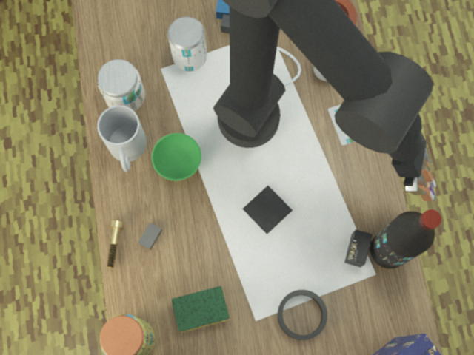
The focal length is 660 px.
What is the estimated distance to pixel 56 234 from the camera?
85.75 inches

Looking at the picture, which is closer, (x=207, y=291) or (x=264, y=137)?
(x=207, y=291)

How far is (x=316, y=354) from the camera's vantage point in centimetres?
125.2

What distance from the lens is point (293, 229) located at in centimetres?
131.5

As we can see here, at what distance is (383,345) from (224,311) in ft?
1.02

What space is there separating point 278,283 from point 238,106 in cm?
35.7

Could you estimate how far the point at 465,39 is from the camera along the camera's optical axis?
7.754 ft

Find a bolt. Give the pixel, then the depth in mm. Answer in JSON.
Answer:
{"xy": [114, 241], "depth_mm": 1288}

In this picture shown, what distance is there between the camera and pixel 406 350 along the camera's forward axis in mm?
1048

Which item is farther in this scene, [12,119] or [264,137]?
[12,119]

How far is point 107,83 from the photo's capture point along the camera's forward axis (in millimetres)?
1296

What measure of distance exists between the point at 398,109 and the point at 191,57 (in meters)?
0.57

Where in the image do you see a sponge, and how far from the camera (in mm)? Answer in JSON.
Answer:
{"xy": [200, 309], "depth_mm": 1235}

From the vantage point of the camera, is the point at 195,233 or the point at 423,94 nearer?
the point at 423,94

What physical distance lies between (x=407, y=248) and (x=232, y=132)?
0.43 m

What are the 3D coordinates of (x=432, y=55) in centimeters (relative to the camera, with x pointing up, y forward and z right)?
(43.6, 234.7, 69.8)

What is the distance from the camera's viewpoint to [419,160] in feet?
3.39

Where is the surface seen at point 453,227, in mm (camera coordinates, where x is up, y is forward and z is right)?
(-166, 2180, 720)

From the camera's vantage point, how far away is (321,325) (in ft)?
4.07
